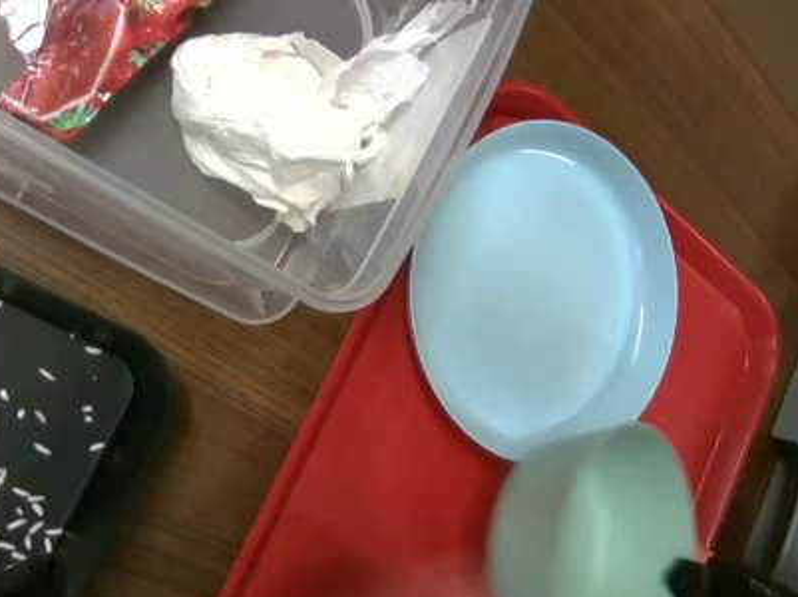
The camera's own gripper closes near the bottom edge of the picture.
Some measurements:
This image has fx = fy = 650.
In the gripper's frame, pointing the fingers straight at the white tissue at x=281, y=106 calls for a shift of 39 mm left and 51 mm up.
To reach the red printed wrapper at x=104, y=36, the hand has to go left.
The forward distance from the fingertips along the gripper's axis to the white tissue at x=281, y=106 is 188 mm.
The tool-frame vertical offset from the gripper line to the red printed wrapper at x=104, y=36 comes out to 76 mm up.
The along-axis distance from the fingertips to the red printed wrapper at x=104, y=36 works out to 205 mm.
